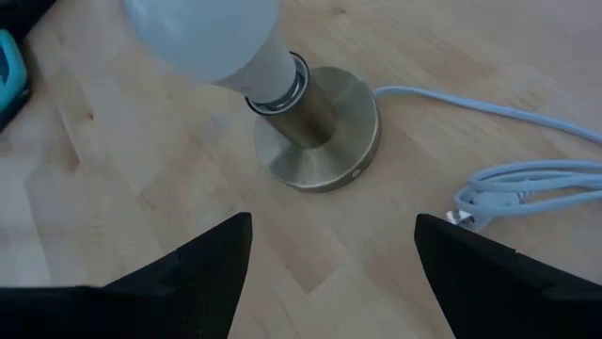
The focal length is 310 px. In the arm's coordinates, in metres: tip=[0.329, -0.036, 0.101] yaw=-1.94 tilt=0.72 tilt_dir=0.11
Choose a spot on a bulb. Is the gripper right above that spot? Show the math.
Bulb: pixel (216, 38)
Spot straight below the gripper: (378, 239)
Gap right in the picture: about -0.035 m
Gap up in the picture: about 0.068 m
Picture right, in the arm's axes = (cos(yaw), sin(yaw)) = (cos(-1.94), sin(-1.94)) = (-0.361, -0.933)
Picture up, in the arm's axes = (-sin(yaw), cos(yaw)) = (0.933, -0.361)
Move = gap right * picture right + gap up * picture up = -0.035 * (-0.361, -0.933) + 0.068 * (0.933, -0.361) = (0.076, 0.008) m
Goal = tip + move = (0.329, -0.036) + (0.076, 0.008) = (0.405, -0.028) m
Distance to move = sqrt(0.076^2 + 0.008^2) = 0.076 m
Lined up (within 0.02 m)? 0.076 >= 0.02, so no
